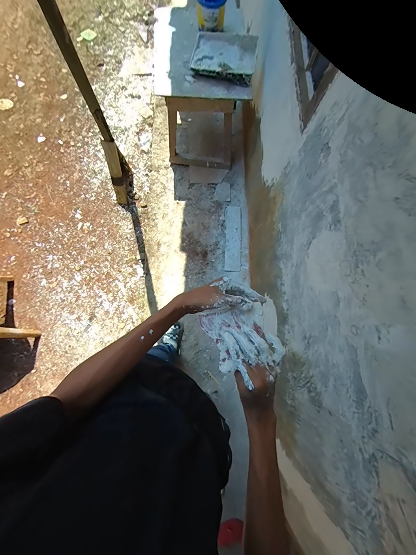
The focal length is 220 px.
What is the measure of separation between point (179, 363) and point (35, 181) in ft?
5.55

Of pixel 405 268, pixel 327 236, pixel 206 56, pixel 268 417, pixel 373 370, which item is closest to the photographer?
pixel 268 417

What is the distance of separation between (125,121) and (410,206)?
213.5 centimetres

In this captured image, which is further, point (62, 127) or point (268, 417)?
point (62, 127)

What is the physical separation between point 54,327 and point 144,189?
45.54 inches

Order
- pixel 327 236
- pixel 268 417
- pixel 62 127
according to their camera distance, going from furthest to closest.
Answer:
pixel 62 127 > pixel 327 236 > pixel 268 417

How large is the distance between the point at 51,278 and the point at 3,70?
71.02 inches

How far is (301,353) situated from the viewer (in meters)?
0.81

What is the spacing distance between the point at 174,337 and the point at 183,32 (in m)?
1.83

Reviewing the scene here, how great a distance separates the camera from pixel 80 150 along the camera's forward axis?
5.631ft

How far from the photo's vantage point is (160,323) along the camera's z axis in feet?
1.29

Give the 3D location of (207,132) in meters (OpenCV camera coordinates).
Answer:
(-0.001, -1.125, 1.713)

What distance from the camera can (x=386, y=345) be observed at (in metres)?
0.47

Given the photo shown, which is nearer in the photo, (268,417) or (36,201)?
(268,417)

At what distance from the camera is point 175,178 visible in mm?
1676

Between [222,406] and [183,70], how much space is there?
1963mm

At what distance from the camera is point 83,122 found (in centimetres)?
176.4

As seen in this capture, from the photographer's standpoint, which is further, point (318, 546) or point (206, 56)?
point (206, 56)

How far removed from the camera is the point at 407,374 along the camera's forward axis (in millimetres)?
425

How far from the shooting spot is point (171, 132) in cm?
146.6

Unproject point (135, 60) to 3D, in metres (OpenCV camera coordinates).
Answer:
(-0.668, -1.984, 2.023)

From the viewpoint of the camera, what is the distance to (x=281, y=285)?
0.99 m

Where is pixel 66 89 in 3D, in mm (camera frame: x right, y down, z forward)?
(-1187, -1574, 1851)
